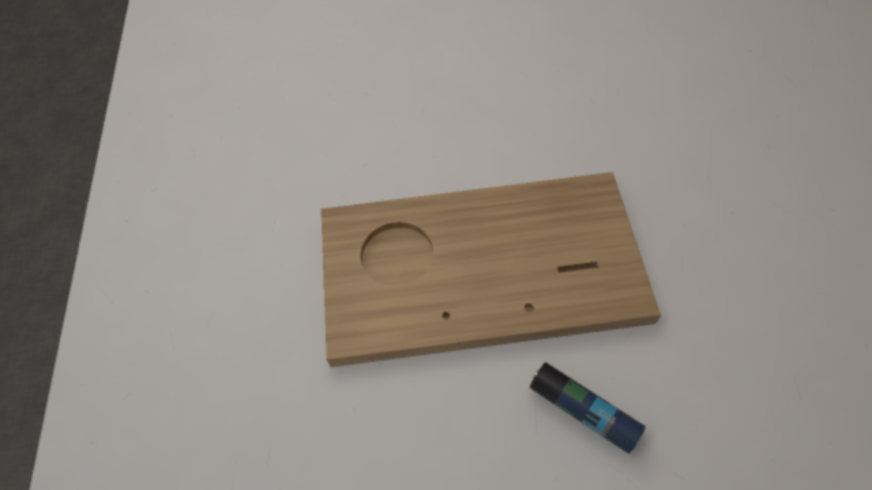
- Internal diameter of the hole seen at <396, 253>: 5 cm
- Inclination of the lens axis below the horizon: 60°
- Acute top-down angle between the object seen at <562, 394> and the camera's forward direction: 50°
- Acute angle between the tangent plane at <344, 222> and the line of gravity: 90°
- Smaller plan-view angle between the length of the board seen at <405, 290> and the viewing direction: 87°
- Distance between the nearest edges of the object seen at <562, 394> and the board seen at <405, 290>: 2 cm
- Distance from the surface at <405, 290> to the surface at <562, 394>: 11 cm
